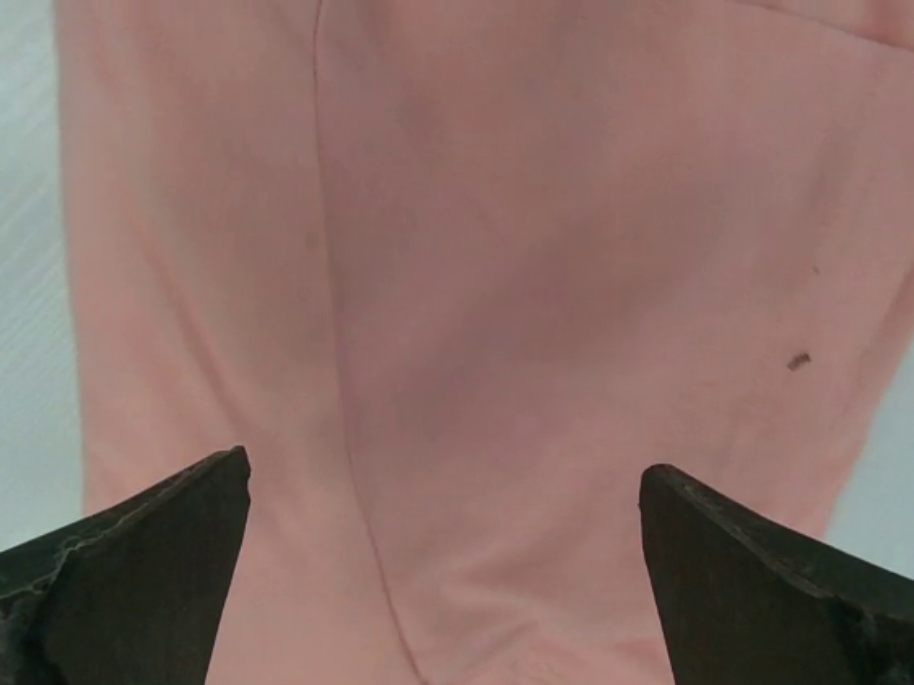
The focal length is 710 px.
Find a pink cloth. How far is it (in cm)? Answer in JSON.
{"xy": [509, 248], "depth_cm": 19.3}
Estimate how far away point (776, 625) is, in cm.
8.6
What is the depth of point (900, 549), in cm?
23.4
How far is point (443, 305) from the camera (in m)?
0.197
